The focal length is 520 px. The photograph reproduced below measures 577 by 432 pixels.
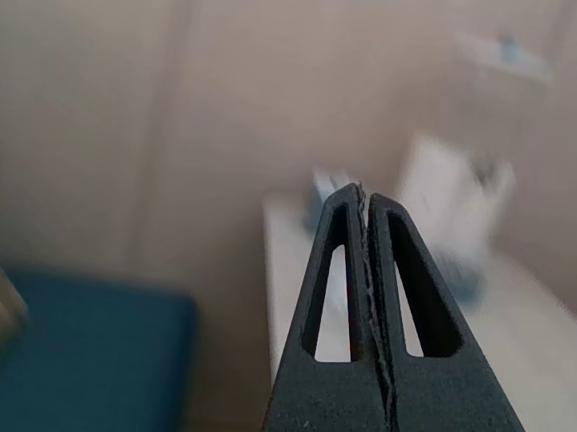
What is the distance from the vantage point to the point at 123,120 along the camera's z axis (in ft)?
4.05

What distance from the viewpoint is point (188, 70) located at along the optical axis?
3.922ft

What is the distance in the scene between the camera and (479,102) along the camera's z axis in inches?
43.97

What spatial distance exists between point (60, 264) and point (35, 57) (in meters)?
0.52

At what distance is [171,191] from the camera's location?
1312 mm

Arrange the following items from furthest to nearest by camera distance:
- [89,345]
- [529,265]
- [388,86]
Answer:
[529,265] → [388,86] → [89,345]

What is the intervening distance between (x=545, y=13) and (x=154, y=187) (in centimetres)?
100.9

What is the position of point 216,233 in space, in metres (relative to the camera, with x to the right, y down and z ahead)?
(-0.184, 0.046, 1.365)

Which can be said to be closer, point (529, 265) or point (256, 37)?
point (256, 37)

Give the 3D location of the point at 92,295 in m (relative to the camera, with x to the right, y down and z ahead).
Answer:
(-0.458, 0.187, 1.248)

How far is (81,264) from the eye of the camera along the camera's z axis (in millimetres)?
1381

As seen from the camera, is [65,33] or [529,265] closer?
[65,33]

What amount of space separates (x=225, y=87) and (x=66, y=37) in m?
0.35

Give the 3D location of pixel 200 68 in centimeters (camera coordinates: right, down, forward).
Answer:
(-19.6, -33.3, 119.5)

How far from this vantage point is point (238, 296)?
4.731 feet

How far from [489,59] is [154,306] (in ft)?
3.03

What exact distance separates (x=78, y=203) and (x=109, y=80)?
318 millimetres

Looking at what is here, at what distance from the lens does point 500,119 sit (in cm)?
115.8

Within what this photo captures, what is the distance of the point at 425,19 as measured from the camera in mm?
1175

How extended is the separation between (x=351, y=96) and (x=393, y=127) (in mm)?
133

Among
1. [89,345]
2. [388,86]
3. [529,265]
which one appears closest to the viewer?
[89,345]

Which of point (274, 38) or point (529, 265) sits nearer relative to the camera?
point (274, 38)

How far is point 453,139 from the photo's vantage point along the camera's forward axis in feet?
3.71
